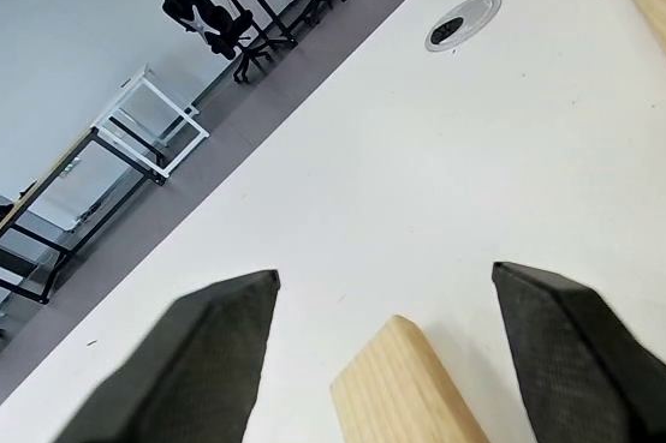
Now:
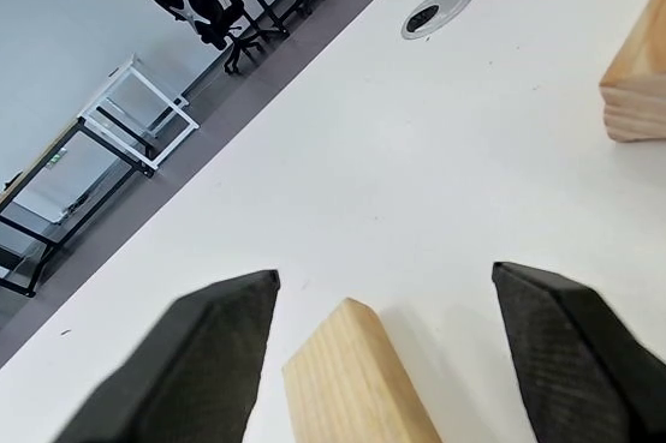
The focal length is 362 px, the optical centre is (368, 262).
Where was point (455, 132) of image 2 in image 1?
[489, 145]
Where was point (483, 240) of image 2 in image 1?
[530, 256]
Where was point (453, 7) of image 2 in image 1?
[479, 20]
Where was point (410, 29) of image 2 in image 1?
[434, 41]
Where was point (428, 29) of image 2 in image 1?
[453, 41]
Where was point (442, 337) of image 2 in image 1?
[493, 355]
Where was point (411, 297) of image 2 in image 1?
[456, 313]
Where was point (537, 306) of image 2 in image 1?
on the gripper
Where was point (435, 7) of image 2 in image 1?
[460, 20]
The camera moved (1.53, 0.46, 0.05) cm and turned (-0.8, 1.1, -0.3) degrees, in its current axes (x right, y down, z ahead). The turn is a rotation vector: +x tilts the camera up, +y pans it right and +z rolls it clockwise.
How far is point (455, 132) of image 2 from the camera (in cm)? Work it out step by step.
In image 1: (489, 145)
Lens distortion: small
Corrected for the turn = (489, 145) rotated by (0.8, -1.1, 0.3) degrees = (482, 141)
Disparity in x = 482 − 455 = 27 px
Pixels from centre = 482 − 368 = 114 px
Depth = (focal length × move right − pixels from centre × move ahead) / disparity = (362 × 1.53 − 114 × 0.05) / 27 = (553.86 − 5.7) / 27 = 548.16 / 27 = 20.3 cm
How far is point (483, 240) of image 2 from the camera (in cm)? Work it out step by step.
In image 1: (530, 256)
Lens distortion: small
Corrected for the turn = (530, 256) rotated by (0.8, -1.1, 0.3) degrees = (522, 252)
Disparity in x = 522 − 483 = 39 px
Pixels from centre = 522 − 368 = 154 px
Depth = (focal length × move right − pixels from centre × move ahead) / disparity = (362 × 1.53 − 154 × 0.05) / 39 = (553.86 − 7.7) / 39 = 546.16 / 39 = 14.0 cm
